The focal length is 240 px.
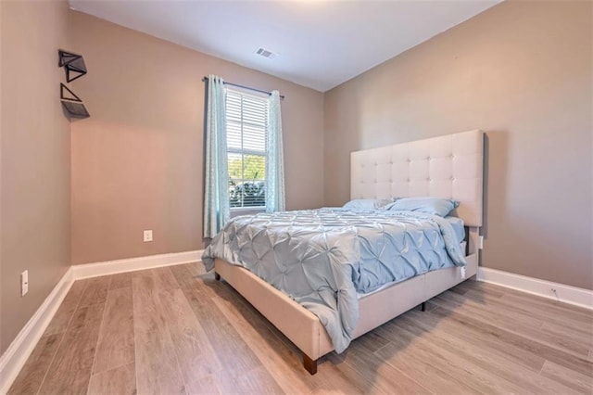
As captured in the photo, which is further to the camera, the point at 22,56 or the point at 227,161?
the point at 227,161

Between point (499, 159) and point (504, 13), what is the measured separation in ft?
4.54

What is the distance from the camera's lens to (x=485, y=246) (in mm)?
2432

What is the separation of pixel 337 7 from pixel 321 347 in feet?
9.43

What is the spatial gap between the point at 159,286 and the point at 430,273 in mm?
2341

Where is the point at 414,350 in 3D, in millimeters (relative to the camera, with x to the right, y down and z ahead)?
(664, 862, 1350)

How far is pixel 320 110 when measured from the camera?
14.2ft

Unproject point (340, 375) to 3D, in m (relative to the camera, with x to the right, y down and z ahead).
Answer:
(0.21, 0.87, 1.17)

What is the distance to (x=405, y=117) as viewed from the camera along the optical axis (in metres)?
3.11

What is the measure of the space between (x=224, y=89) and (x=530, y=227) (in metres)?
3.72

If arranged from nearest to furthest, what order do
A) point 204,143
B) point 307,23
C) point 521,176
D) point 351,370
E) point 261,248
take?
point 351,370 < point 261,248 < point 521,176 < point 307,23 < point 204,143

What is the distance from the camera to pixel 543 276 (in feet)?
6.80

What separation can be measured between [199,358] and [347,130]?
11.7ft

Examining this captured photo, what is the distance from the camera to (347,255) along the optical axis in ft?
4.10

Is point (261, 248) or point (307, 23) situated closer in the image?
point (261, 248)

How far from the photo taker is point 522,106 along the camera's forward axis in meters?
2.19

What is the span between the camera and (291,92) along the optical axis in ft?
13.0

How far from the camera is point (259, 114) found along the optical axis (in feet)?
11.9

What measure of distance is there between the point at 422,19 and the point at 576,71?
1399 millimetres

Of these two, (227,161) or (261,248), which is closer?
(261,248)

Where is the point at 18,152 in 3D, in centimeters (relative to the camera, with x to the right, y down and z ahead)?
(-149, -24, 129)

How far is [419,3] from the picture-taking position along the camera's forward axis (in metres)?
2.31

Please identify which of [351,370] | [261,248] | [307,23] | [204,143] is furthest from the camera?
[204,143]
